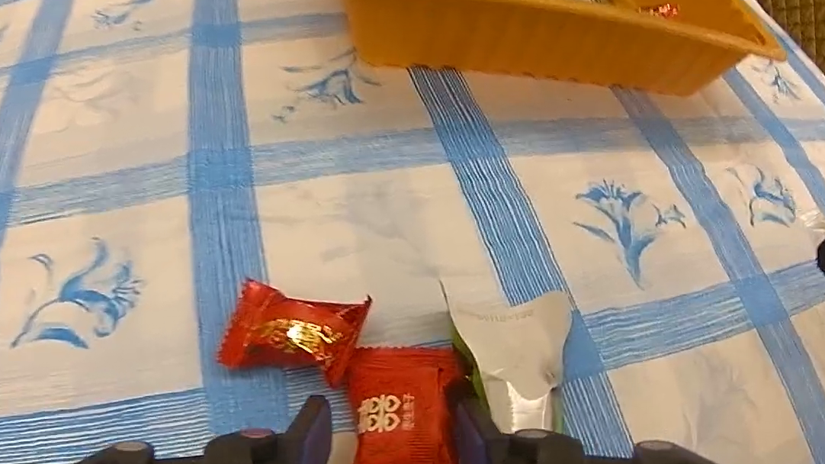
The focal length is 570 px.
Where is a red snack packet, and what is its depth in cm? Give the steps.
Position in the image: (273, 329)
Edges: (230, 320), (355, 342)
Apparent size = √((355 − 230)² + (342 − 320)²) = 127 px
Actual size ≈ 4.5 cm
Distance from the camera = focal length × actual size / apparent size = 570 × 4.5 / 127 = 20.2 cm
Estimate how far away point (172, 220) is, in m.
0.225
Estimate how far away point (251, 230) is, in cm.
22.7
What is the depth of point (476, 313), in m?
0.213
